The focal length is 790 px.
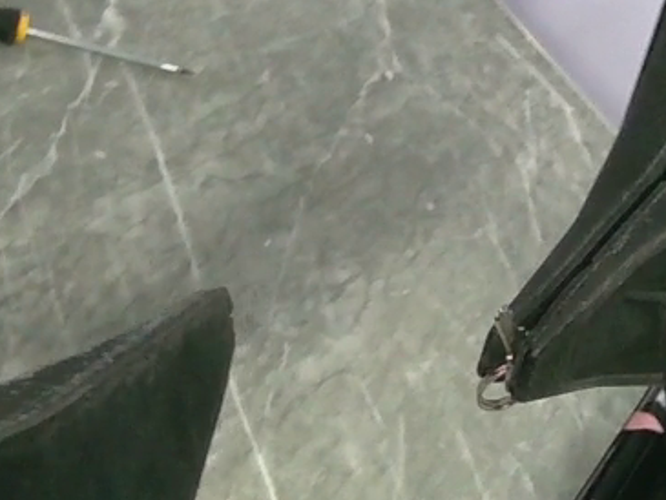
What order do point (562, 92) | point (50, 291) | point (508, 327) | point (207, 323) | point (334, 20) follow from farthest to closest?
1. point (562, 92)
2. point (334, 20)
3. point (50, 291)
4. point (508, 327)
5. point (207, 323)

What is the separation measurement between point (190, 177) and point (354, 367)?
0.500 feet

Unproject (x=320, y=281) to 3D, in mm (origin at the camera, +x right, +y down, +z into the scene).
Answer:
(-5, 20, 502)

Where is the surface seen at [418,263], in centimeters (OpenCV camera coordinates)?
(6.1, 0.9, 54.2)

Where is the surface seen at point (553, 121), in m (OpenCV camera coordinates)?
(0.201, -0.117, 0.690)

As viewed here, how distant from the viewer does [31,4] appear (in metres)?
0.517

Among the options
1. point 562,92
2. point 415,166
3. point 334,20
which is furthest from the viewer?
point 562,92

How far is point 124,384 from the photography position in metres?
0.112

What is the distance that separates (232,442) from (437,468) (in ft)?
0.405

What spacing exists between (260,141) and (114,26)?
11.8cm

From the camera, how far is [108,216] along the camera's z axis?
46.7 centimetres

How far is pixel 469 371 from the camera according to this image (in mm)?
514

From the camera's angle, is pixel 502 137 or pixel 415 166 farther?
pixel 502 137

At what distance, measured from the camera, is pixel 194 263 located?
1.555 feet

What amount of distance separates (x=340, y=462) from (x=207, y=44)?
296 millimetres

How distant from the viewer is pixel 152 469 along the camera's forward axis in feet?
0.396

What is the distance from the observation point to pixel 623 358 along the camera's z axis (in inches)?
7.26

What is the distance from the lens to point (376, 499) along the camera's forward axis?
0.445 metres

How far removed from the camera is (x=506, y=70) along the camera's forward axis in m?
0.699

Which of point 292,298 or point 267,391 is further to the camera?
point 292,298

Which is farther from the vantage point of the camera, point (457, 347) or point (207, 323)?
point (457, 347)

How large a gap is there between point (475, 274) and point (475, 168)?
10.0 cm

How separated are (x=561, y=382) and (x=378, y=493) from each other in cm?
29.3
